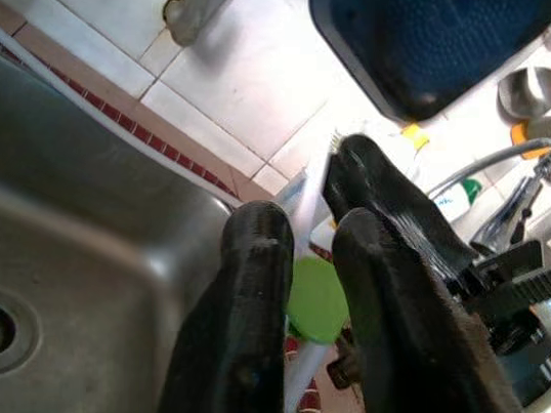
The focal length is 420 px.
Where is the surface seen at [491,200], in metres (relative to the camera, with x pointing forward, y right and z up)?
(0.729, 0.389, 0.011)

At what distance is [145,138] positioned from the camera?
1.403 ft

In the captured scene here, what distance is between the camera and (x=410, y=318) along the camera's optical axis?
64 millimetres

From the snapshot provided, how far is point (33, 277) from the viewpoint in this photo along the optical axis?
1.314 ft

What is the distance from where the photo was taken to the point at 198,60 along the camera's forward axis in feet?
1.55

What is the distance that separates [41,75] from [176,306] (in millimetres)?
274

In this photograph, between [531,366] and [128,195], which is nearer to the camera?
[531,366]

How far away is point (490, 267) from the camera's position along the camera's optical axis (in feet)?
0.45

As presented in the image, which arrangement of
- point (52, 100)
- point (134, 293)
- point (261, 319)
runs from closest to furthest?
point (261, 319) → point (52, 100) → point (134, 293)

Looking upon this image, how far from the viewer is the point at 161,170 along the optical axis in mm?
441

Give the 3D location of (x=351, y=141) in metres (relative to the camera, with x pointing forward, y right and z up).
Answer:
(0.170, 0.032, 0.027)

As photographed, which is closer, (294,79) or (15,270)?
(15,270)

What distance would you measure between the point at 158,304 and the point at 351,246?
43.2cm

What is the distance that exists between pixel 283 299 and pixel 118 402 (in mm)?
387

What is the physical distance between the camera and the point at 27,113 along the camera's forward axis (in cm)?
37.2

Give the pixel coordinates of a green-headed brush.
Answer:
(316, 298)

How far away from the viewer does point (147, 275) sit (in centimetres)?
49.4

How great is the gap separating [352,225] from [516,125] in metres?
0.66
